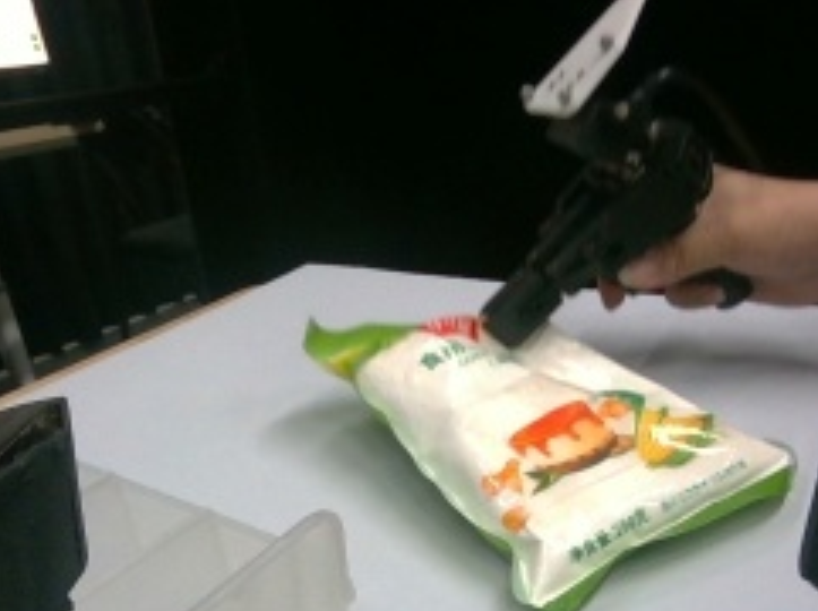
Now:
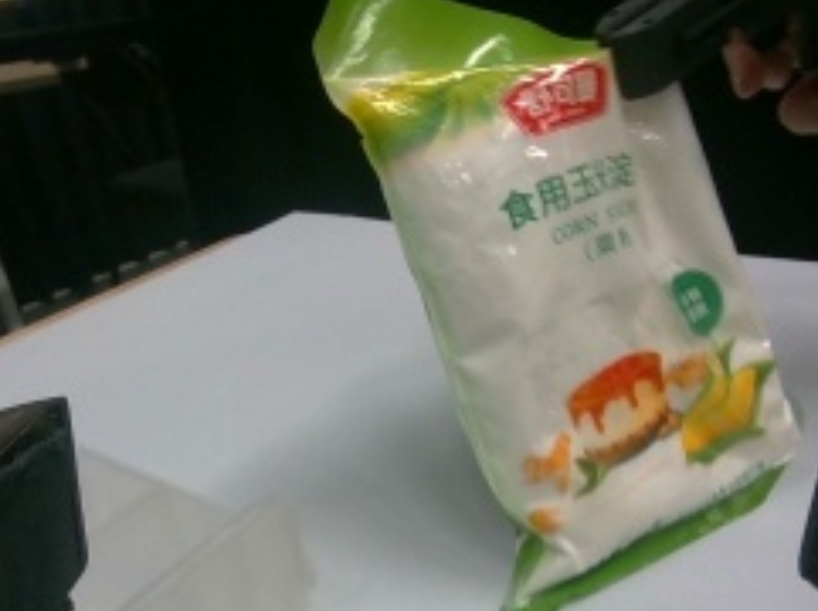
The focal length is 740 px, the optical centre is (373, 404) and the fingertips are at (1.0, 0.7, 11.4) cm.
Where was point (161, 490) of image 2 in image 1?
[202, 518]
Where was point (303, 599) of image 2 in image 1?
out of view
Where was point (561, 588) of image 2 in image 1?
[570, 596]
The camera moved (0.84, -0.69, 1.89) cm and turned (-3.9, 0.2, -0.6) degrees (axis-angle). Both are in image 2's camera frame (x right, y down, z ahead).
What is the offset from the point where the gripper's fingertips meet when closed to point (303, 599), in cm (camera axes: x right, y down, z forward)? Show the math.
Same point in image 1: out of view, so can't triangulate
Depth by eye ≈ 18.6 cm
Right of the camera = (x - centre x) * depth / focal length = (303 - 373) * 18.6 / 740 = -1.8 cm
Down from the camera = (y - centre y) * depth / focal length = (599 - 404) * 18.6 / 740 = 4.9 cm
From the fingertips = (right, down, depth) - fingertips = (-1.8, 4.9, 18.6) - (1.0, 0.7, 11.4) = (-2.8, 4.2, 7.2) cm
Between the fingers? no
